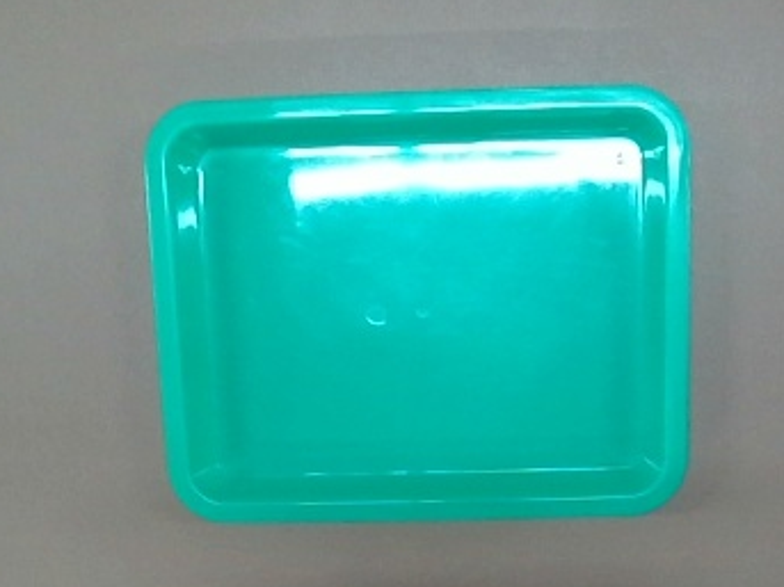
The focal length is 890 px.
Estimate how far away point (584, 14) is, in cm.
54.5
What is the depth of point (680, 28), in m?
0.544
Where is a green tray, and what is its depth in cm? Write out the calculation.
Position in the image: (426, 295)
Endpoints: (157, 312), (689, 298)
Size in the image = √((689 − 157)² + (312 − 298)²) = 532 px
True size ≈ 33.2 cm
Depth = focal length × true size ÷ size in the image = 890 × 33.2 ÷ 532 = 55.5 cm
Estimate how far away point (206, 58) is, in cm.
55.8
